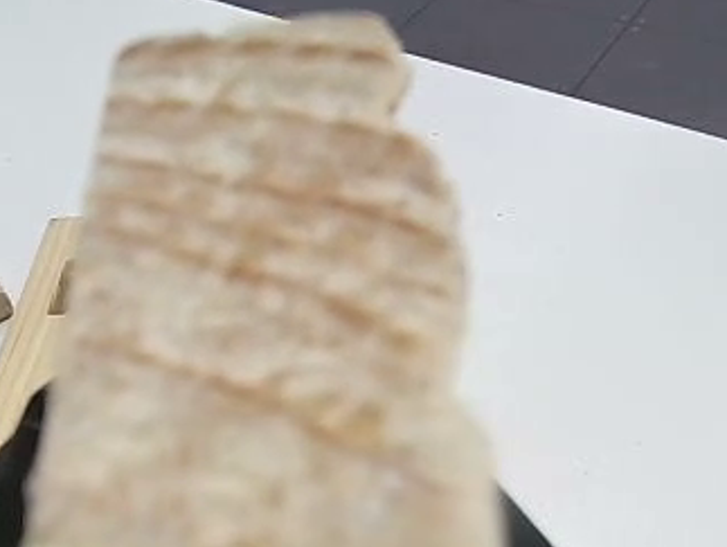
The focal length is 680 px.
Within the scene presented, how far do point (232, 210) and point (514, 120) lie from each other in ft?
1.139

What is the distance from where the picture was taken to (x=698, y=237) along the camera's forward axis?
0.337 m

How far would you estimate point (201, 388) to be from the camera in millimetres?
61

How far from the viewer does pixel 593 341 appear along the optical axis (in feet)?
0.985

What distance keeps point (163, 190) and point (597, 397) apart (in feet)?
0.808

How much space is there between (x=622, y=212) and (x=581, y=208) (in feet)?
0.057

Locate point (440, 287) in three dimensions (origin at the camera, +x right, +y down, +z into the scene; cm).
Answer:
(0.7, 0.1, 6.8)

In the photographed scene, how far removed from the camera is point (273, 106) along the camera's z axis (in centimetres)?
7.2

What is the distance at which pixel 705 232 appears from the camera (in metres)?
0.339

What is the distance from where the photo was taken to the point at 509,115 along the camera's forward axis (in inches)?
15.65

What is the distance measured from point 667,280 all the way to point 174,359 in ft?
0.973

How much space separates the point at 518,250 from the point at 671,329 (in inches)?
2.72

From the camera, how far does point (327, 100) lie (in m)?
0.072

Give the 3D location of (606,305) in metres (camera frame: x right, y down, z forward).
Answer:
(0.101, 0.014, 0.312)

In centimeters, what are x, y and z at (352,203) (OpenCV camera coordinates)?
(-0.1, -0.7, 6.8)

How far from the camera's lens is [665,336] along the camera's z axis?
0.301 m

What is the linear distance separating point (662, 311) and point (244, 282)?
10.99 inches

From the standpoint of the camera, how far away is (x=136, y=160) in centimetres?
7.2
